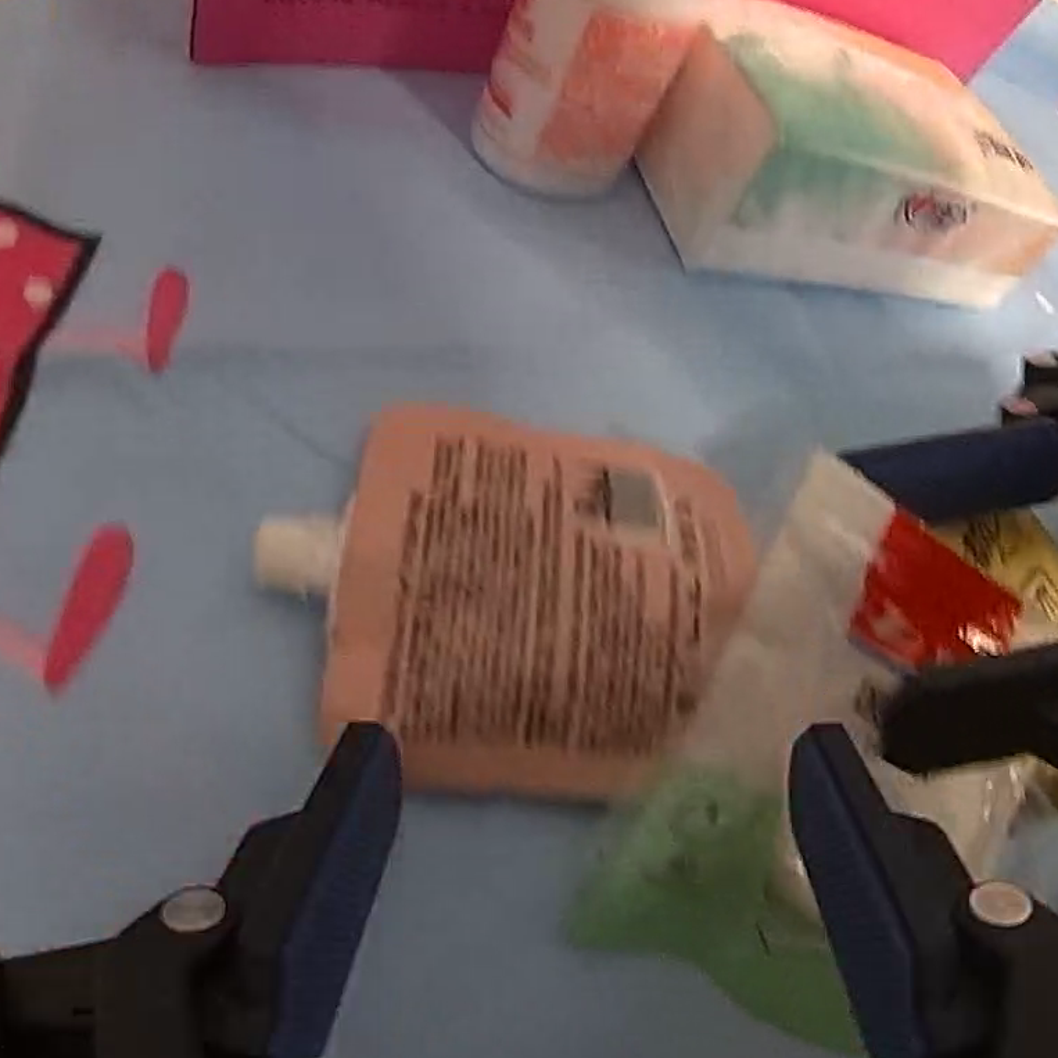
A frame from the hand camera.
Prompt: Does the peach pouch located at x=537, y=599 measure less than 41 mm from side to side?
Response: no

